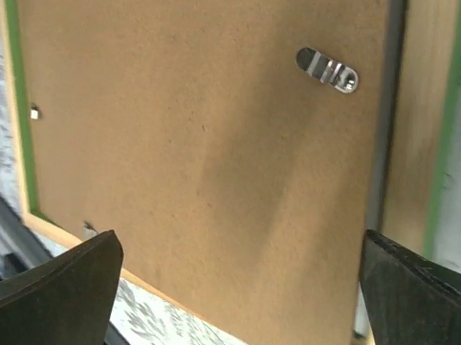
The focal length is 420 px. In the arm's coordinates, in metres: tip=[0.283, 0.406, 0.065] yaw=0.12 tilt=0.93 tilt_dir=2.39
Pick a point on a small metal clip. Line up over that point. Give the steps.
Small metal clip: at (323, 69)
Going straight down, the gripper lands at: (307, 212)
Offset right in the image ≈ 0.007 m
Offset up in the image ≈ 0.061 m
Image right, in the arm's axes = (cos(yaw), sin(yaw)) = (cos(0.12), sin(0.12)) = (0.993, 0.120)
Image up, in the arm's axes = (-sin(yaw), cos(yaw)) = (-0.120, 0.993)
Move = offset right × image right + offset up × image up = 0.007 × (0.993, 0.120) + 0.061 × (-0.120, 0.993) = (0.000, 0.061) m
New position = tip + move = (0.283, 0.406) + (0.000, 0.061) = (0.283, 0.467) m
Distance to move = √(0.000² + 0.061²) = 0.061 m
Lined up to begin with (within 0.02 m)? 0.061 ≥ 0.02, so no
